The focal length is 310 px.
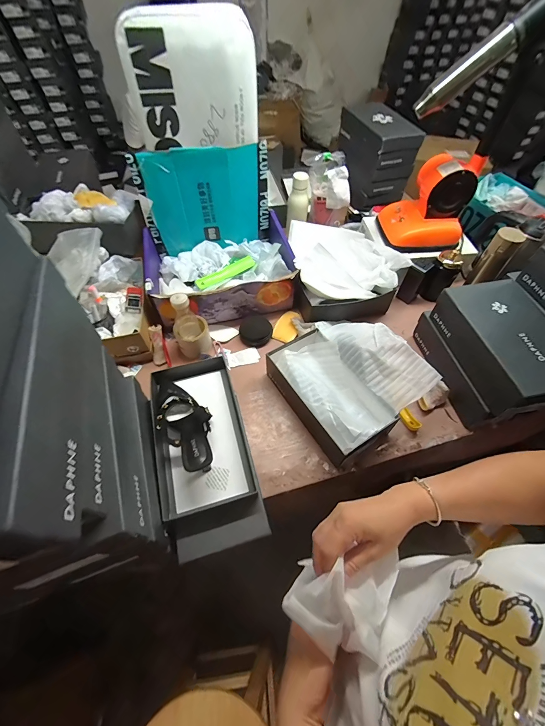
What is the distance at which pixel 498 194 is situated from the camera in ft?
3.620

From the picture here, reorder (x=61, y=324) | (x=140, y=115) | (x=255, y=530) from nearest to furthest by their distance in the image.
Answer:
1. (x=61, y=324)
2. (x=255, y=530)
3. (x=140, y=115)

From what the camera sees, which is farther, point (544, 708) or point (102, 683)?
point (102, 683)

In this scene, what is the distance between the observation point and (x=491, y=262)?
0.811 metres

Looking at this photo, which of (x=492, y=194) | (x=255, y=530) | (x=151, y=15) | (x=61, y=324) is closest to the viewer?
(x=61, y=324)

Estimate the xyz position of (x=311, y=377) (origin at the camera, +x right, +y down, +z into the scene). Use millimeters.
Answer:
(89, 34, 709)

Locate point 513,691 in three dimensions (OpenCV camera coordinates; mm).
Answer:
(152, 206, 194)

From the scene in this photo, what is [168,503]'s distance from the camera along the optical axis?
0.538m

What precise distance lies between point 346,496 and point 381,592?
0.574 metres

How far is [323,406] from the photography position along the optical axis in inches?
25.99

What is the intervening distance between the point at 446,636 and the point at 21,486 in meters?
0.342

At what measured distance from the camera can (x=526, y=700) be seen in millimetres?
187

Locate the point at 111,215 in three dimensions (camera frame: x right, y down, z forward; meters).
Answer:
(-0.424, -0.387, 0.814)

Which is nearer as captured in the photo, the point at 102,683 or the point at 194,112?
the point at 194,112

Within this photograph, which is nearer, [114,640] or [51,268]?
[51,268]

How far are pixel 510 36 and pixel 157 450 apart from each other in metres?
1.024

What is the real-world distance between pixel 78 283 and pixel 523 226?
46.44 inches

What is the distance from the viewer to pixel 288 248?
0.867 meters

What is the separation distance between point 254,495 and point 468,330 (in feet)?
1.858

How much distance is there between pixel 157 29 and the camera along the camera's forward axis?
1.968ft

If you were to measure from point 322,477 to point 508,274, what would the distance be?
2.177 ft

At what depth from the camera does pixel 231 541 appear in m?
0.520

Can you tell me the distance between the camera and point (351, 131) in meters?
1.115
